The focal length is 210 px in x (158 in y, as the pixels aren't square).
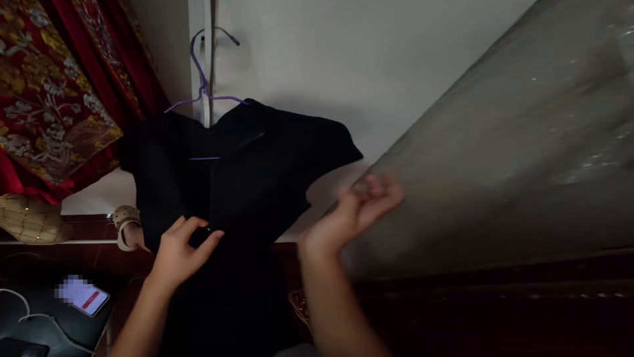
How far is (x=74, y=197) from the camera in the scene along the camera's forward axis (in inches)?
27.02

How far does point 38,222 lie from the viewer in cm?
23.5

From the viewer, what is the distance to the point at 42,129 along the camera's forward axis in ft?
0.504

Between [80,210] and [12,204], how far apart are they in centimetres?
78.8

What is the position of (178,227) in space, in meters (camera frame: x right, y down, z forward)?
(-0.170, 0.089, 0.255)

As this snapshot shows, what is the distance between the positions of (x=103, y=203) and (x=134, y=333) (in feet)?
3.339

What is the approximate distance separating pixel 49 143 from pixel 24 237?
42.3cm

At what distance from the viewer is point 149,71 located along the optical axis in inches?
14.90

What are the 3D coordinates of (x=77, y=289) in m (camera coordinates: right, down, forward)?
(-0.590, 0.416, 0.329)

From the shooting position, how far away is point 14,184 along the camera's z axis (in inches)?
5.09

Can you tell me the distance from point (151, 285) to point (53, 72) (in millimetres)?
405

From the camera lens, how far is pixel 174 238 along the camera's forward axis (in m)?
0.238

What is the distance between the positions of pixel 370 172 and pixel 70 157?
2.449 ft

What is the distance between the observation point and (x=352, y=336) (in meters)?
0.312

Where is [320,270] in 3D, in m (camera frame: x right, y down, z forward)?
(0.009, 0.154, 0.305)

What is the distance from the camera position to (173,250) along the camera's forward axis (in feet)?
0.762

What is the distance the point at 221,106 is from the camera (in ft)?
1.440
